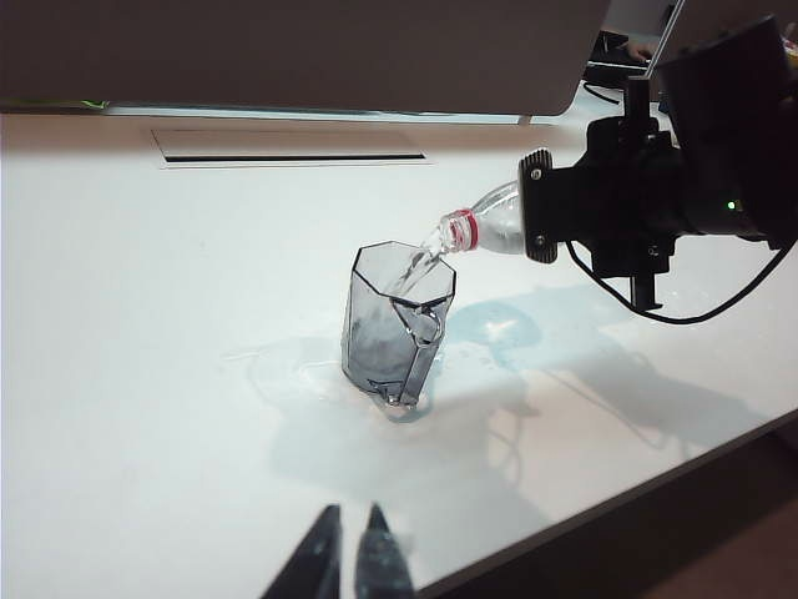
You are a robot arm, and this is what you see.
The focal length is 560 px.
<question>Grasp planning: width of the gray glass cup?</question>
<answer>7.6 cm</answer>
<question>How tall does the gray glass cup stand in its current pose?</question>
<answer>10.2 cm</answer>
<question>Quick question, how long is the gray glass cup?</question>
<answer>12.1 cm</answer>
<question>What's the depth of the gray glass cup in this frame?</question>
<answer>41.3 cm</answer>
